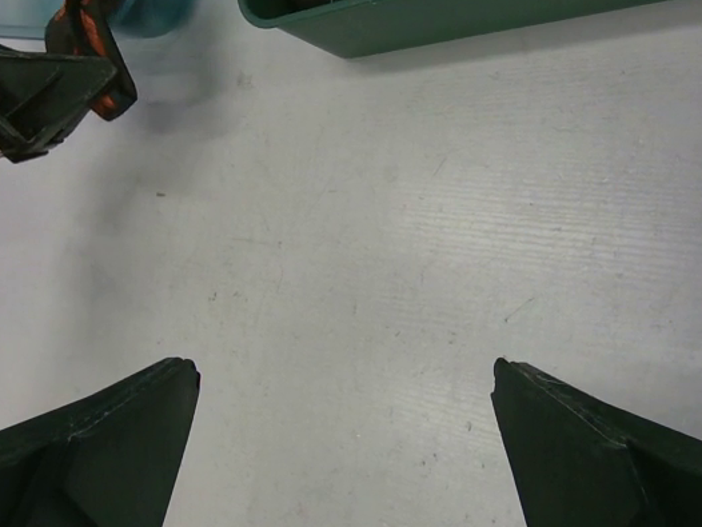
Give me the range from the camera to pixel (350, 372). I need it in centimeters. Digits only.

35.7

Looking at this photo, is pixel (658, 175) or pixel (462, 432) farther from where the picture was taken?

pixel (462, 432)

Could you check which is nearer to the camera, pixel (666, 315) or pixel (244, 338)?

pixel (666, 315)

